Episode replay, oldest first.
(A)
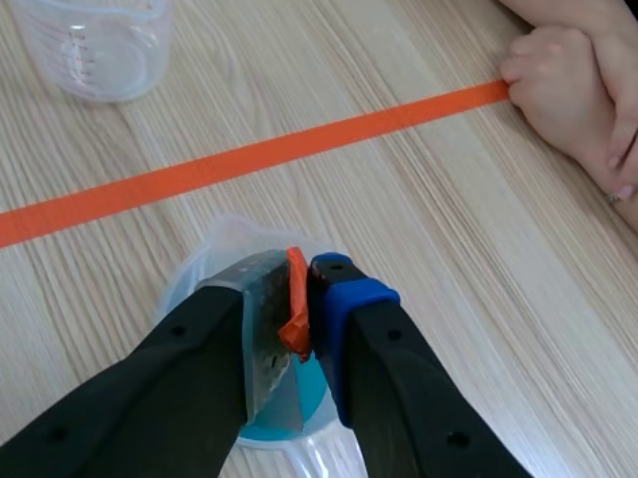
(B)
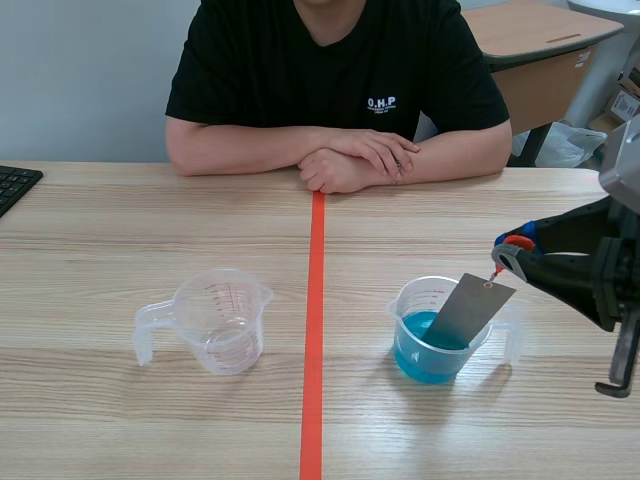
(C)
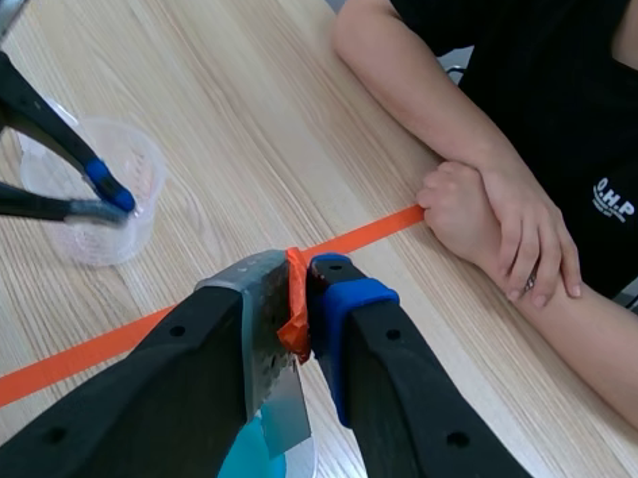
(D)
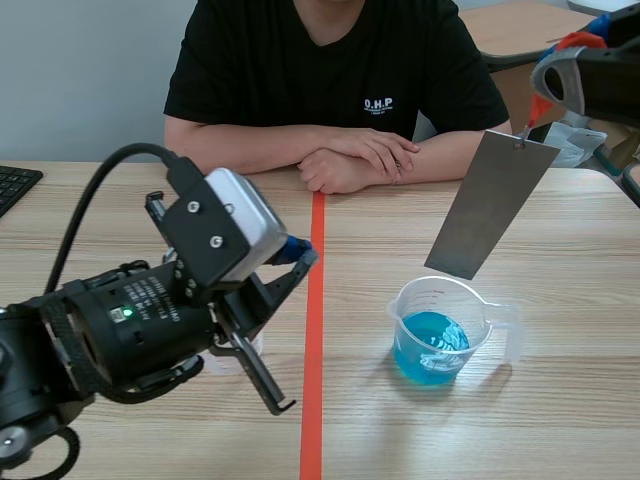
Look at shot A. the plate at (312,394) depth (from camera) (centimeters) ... 27
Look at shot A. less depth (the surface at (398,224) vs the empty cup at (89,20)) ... empty cup at (89,20)
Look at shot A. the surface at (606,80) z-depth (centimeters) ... 40
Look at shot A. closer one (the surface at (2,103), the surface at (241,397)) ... surface at (241,397)
